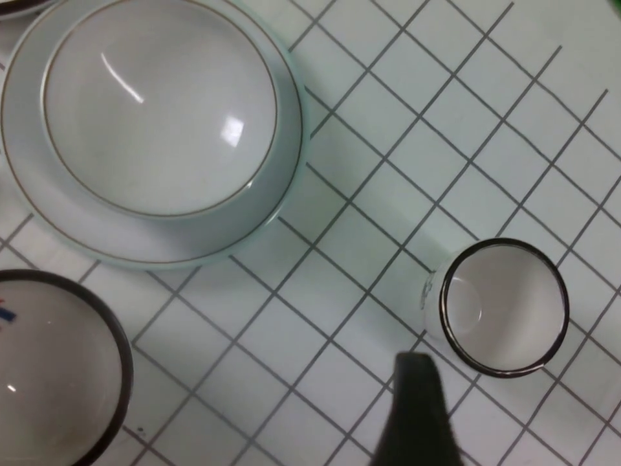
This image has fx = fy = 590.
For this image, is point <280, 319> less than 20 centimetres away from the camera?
Nope.

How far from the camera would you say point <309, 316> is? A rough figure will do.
38 centimetres.

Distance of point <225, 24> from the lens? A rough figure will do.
35 centimetres.

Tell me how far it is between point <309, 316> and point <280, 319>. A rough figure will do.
2 centimetres.

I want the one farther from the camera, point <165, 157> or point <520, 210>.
Point <520, 210>.

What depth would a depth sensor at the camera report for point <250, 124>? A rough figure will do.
35 centimetres.

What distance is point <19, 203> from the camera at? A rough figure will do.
36 centimetres.

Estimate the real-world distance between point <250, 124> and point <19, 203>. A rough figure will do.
15 centimetres.

